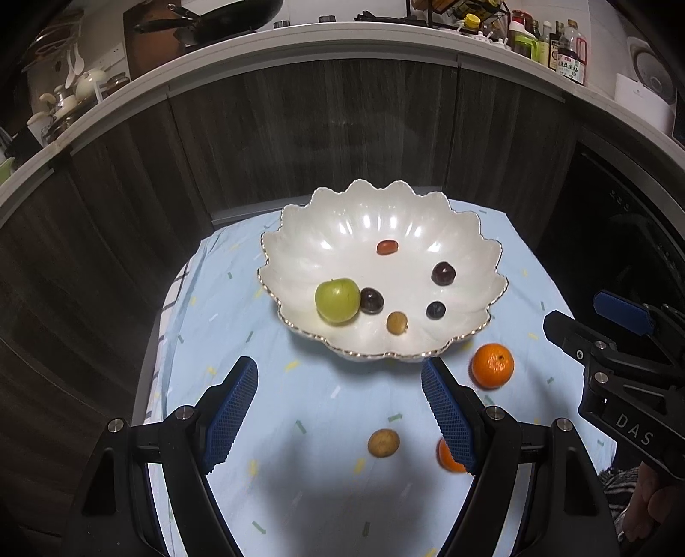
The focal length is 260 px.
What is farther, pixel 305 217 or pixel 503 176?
pixel 503 176

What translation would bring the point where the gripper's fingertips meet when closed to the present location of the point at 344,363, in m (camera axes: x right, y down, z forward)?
(0.006, 0.040, 0.134)

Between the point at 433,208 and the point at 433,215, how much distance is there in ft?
0.033

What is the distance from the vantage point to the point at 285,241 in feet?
1.056

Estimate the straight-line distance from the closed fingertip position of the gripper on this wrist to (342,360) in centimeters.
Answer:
14.2

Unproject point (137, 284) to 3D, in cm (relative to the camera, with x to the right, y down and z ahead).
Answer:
(-68.1, -2.5, 69.7)

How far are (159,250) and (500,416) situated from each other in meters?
0.805

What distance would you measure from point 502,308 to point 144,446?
35.9cm

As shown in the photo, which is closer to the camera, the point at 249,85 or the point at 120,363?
the point at 249,85

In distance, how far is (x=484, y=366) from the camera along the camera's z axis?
0.723 feet

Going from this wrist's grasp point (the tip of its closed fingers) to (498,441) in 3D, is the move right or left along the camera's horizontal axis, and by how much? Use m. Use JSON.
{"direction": "right", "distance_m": 0.047}

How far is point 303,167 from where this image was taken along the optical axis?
51.8 centimetres

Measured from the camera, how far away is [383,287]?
1.054ft

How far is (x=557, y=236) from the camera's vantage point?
59.0cm

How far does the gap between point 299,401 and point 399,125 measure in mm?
527

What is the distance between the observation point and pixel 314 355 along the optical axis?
272 mm

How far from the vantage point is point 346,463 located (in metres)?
0.198

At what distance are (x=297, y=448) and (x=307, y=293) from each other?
0.573 ft

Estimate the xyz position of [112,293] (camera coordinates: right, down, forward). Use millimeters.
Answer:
(-680, 6, 572)

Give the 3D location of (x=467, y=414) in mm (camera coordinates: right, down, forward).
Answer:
(42, 41, 72)

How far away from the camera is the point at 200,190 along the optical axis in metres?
0.514

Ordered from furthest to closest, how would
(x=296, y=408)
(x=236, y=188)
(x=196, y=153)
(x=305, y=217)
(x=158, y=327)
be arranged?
(x=158, y=327)
(x=236, y=188)
(x=196, y=153)
(x=305, y=217)
(x=296, y=408)

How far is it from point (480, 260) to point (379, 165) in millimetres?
349

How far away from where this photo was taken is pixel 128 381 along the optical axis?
1.908ft

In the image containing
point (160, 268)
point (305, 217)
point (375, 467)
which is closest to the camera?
point (375, 467)

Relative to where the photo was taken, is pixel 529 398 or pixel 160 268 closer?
pixel 529 398

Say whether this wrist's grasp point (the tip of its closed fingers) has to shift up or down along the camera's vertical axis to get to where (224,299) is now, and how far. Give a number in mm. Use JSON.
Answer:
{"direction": "up", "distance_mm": 24}
